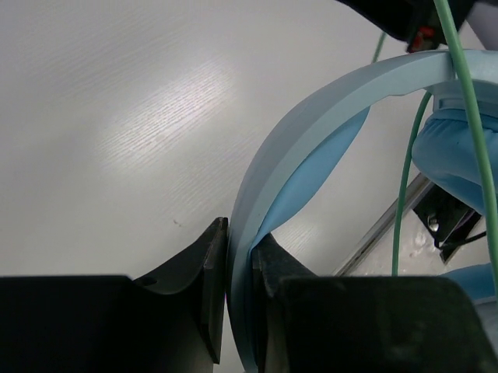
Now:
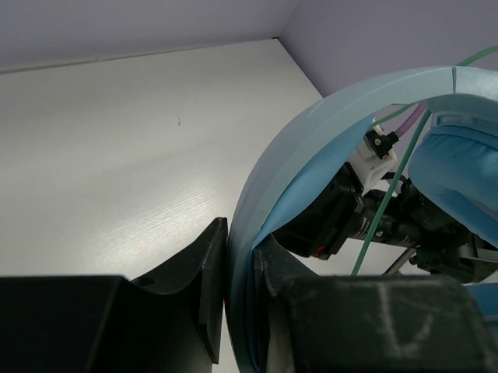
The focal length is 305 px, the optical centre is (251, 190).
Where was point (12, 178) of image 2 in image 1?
out of view
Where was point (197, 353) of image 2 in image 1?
on the gripper
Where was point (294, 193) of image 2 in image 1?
moved
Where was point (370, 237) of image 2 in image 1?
moved
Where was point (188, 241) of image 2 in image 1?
[196, 117]
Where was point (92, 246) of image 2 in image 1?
[62, 138]
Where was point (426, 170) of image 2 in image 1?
moved
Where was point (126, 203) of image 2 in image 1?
[96, 71]
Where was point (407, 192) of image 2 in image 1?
moved
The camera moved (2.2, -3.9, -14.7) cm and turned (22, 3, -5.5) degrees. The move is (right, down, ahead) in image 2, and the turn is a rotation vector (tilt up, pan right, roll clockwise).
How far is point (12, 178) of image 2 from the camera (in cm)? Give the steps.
Match in image 1: out of view, so can't triangulate
Estimated depth ≈ 46.3 cm
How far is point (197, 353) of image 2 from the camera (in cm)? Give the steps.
Match in image 1: it moves with the camera, so can't triangulate
Estimated depth ≈ 7.1 cm
